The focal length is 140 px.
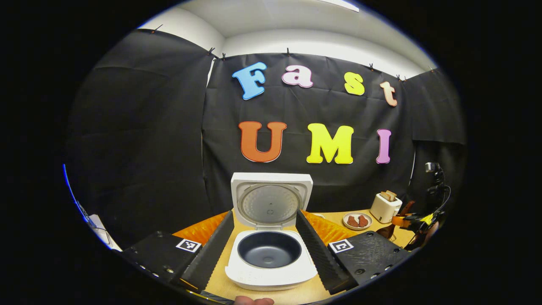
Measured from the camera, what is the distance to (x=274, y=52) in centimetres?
80.0

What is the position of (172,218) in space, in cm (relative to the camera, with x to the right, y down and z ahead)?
(-60.5, 44.9, 57.6)

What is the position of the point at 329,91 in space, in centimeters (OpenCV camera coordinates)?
(41.6, -49.7, 79.1)

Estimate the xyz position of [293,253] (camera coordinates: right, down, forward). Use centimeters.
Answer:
(7.6, 37.1, 32.3)

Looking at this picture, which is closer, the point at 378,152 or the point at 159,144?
the point at 159,144

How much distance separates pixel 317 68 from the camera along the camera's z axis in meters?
0.768

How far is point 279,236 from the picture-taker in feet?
1.284

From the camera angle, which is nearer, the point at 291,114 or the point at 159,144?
the point at 159,144

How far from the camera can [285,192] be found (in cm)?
36.4

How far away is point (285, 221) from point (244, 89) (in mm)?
918

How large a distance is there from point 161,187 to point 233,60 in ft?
3.695

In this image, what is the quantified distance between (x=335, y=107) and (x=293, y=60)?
0.512m

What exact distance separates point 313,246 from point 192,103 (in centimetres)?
95.4

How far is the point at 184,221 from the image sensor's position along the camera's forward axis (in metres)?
0.656

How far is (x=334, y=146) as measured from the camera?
2.760 feet

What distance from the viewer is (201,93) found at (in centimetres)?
77.3

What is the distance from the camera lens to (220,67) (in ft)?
2.667

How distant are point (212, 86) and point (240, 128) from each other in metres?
0.448

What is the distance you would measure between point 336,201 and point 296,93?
914 millimetres

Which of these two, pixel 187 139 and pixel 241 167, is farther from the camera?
pixel 241 167

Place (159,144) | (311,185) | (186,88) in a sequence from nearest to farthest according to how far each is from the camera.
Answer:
1. (311,185)
2. (159,144)
3. (186,88)

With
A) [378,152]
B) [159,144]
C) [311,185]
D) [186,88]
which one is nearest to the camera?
[311,185]

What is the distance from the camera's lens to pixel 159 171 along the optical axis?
0.545 metres
